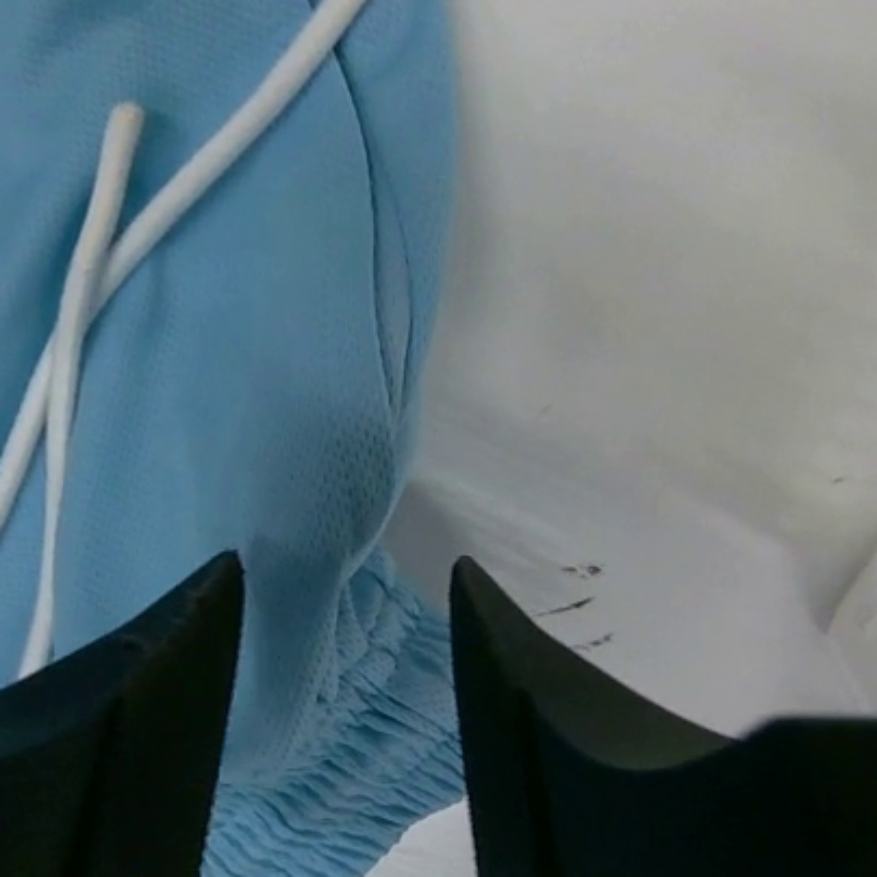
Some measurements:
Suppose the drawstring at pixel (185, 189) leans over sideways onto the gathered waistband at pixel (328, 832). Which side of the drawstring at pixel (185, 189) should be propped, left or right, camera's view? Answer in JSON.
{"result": "right"}
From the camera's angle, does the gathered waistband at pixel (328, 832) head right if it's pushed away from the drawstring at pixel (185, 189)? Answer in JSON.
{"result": "yes"}
